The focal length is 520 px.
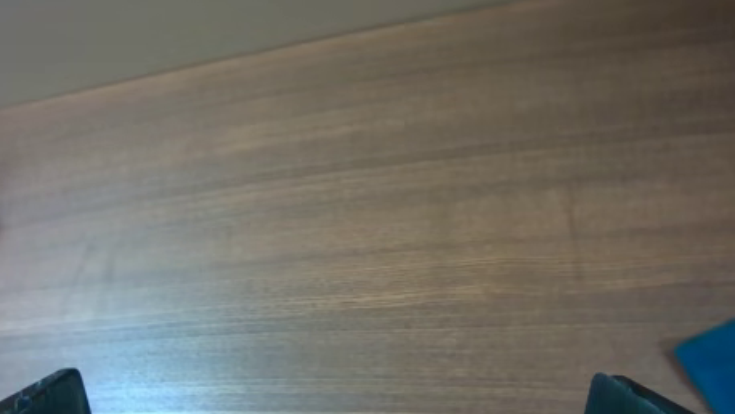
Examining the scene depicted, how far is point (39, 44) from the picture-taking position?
2.179 feet

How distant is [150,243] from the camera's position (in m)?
0.526

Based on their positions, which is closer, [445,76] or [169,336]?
[169,336]

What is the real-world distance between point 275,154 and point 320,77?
12.4cm

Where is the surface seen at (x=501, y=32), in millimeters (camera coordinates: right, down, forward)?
(150, -196, 591)

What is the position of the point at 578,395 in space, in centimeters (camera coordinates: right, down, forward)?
(14.1, 12.7, 35.3)

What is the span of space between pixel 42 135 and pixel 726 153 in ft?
2.577

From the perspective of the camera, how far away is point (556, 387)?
1.180 ft

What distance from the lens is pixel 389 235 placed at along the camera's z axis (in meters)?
0.465

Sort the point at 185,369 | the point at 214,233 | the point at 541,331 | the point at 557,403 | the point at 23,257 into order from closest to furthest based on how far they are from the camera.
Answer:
the point at 557,403
the point at 541,331
the point at 185,369
the point at 214,233
the point at 23,257

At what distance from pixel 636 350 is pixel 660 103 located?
24.1 centimetres

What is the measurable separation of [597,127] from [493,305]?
202mm

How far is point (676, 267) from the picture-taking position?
0.390 metres

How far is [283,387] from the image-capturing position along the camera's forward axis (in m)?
0.403

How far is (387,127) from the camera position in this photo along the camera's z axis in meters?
0.545

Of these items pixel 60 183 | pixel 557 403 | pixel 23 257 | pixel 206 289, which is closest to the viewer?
pixel 557 403

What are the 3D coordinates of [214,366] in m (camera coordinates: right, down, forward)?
(-0.127, 0.132, 0.427)

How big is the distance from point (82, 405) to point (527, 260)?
374 mm

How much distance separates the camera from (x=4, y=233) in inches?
23.25

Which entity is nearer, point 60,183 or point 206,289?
point 206,289

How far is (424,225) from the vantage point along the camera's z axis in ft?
1.516

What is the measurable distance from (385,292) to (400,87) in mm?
250
